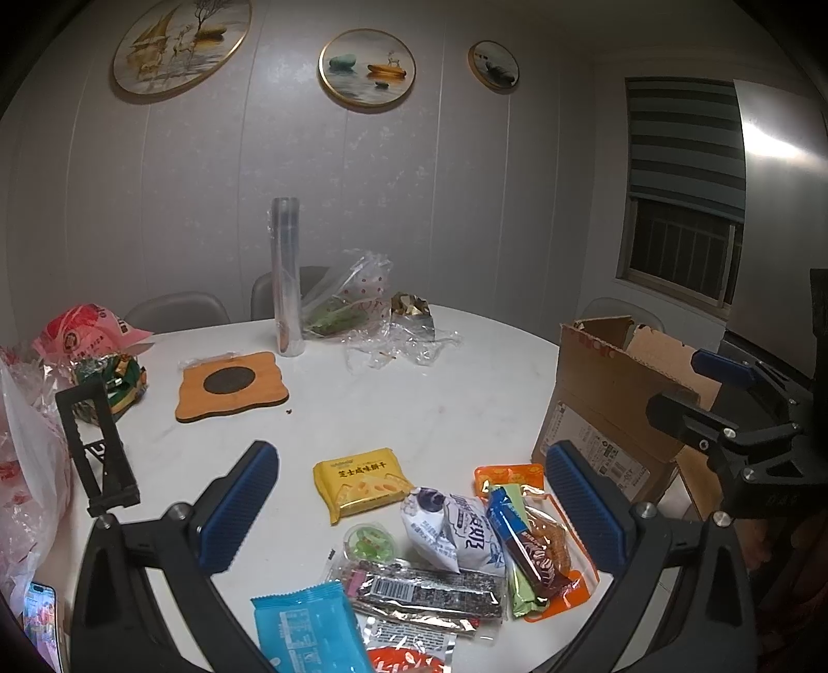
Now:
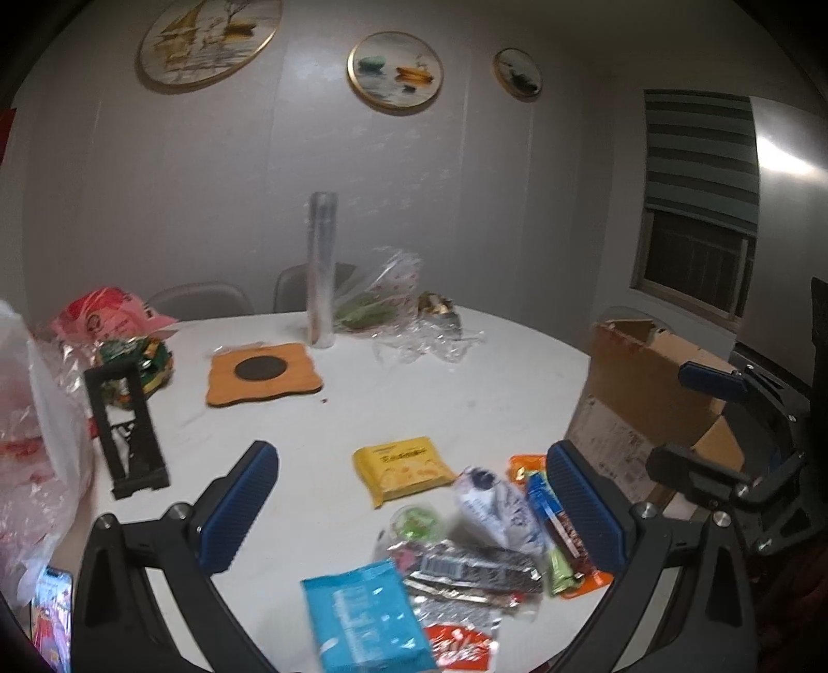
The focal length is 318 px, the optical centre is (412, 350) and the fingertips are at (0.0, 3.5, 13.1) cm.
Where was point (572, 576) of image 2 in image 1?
[535, 600]
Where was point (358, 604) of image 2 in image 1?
[300, 626]
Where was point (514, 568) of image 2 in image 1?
[470, 590]
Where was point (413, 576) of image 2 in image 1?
[362, 598]
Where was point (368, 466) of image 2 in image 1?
[325, 481]
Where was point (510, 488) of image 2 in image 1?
[468, 507]
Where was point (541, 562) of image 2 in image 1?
[502, 585]
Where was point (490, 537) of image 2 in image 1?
[441, 561]
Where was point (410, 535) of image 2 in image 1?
[363, 555]
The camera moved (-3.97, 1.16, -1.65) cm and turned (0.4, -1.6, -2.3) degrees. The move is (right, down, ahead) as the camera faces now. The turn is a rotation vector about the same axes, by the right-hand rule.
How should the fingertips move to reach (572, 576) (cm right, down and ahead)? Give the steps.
Same point in image 1: (535, 600)
Lens distortion: too large to triangulate
Depth by eye ≈ 18.8 cm
Right of the camera ≈ 13.2 cm
Down from the camera ≈ 18.8 cm
Offset = (right, down, depth) - fingertips = (13.2, 18.8, 18.8) - (0.0, 3.5, 13.1) = (13.2, 15.3, 5.7) cm
Between the fingers? no
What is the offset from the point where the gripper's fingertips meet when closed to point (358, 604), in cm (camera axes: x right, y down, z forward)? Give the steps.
Same point in image 1: (300, 626)
Lens distortion: too large to triangulate
Depth by eye ≈ 15.4 cm
Right of the camera ≈ -3.5 cm
Down from the camera ≈ 16.4 cm
Offset = (right, down, depth) - fingertips = (-3.5, 16.4, 15.4) - (0.0, 3.5, 13.1) = (-3.5, 12.9, 2.3) cm
Between the fingers? no
